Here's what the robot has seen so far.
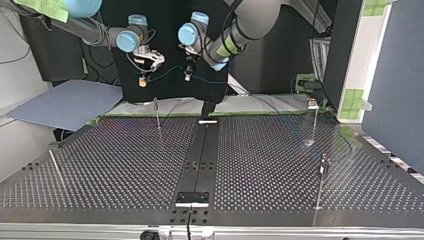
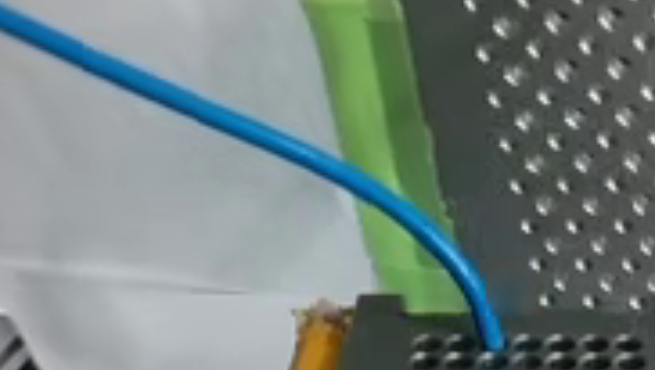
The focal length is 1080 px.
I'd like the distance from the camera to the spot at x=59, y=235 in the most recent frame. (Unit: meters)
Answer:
0.599 meters
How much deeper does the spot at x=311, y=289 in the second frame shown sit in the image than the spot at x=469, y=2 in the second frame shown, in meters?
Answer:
0.127 meters
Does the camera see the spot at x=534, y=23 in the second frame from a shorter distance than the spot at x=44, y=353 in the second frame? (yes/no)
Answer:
yes
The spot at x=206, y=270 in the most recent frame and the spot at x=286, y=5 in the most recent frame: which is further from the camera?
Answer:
the spot at x=206, y=270 in the most recent frame
